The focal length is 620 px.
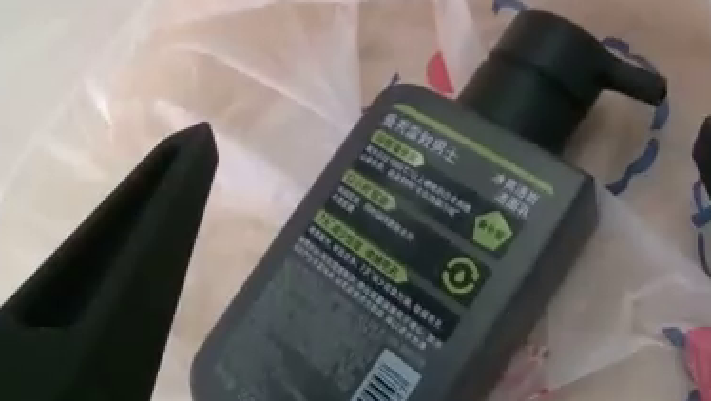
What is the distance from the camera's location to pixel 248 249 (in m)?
0.19

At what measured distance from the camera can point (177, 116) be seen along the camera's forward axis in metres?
0.22

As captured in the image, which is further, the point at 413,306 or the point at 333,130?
the point at 333,130

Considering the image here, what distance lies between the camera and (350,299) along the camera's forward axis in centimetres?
14.4

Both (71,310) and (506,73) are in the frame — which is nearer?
(71,310)

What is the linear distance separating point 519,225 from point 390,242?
30 millimetres

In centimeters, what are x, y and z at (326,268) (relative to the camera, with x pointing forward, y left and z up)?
(14.8, 0.6, -1.6)

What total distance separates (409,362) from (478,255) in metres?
0.03

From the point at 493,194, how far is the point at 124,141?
0.15 meters

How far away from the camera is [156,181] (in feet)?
0.35

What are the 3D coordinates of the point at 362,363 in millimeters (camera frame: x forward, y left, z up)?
(138, -2, -35)

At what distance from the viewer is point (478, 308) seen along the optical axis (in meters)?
0.13

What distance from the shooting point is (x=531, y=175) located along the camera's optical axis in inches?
5.42

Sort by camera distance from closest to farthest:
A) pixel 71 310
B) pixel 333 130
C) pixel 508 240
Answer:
pixel 71 310
pixel 508 240
pixel 333 130

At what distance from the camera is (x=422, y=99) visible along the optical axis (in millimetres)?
154

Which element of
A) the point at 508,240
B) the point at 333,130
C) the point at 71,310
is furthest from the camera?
the point at 333,130

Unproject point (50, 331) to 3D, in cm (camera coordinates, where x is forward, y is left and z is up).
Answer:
(8.0, 3.7, -1.6)

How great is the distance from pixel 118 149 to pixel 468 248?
0.15 metres

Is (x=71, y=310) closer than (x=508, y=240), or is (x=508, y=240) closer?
(x=71, y=310)

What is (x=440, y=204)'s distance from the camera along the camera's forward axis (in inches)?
5.64

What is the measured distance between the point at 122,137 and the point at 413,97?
124 mm

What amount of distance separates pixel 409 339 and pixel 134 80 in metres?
0.16

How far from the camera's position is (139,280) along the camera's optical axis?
9.2 centimetres
